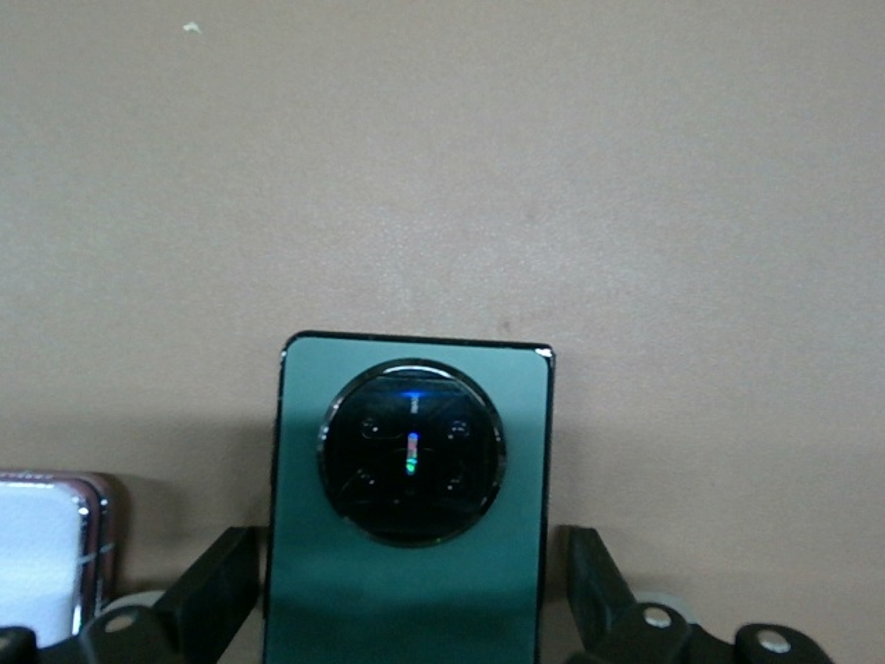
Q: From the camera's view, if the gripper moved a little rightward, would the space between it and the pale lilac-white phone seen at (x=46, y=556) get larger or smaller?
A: larger
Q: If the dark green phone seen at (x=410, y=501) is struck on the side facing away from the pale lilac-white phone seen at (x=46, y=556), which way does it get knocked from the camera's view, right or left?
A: left
